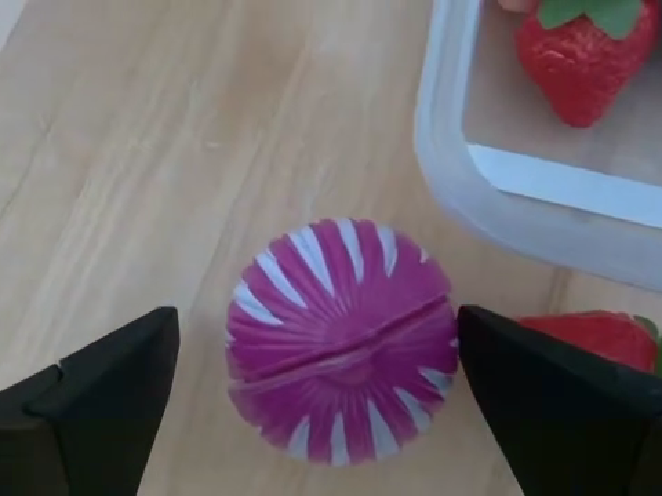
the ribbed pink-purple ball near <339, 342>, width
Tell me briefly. 5.0cm or so.
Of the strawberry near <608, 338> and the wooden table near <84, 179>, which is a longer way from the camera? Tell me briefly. It would be the wooden table.
